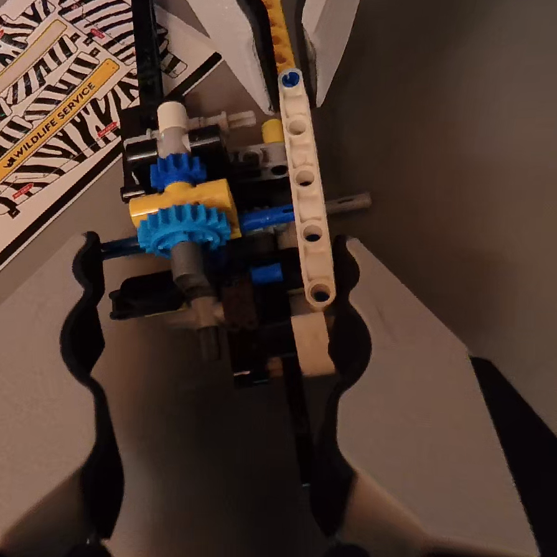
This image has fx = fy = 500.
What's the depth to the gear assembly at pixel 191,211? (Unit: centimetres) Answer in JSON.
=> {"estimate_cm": 11.2}
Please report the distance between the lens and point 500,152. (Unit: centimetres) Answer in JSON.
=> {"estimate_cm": 17.9}
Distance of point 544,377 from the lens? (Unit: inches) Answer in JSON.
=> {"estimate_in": 6.0}
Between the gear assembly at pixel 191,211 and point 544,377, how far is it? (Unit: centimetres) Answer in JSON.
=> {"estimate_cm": 11.2}
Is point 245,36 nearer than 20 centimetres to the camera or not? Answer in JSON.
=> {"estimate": true}
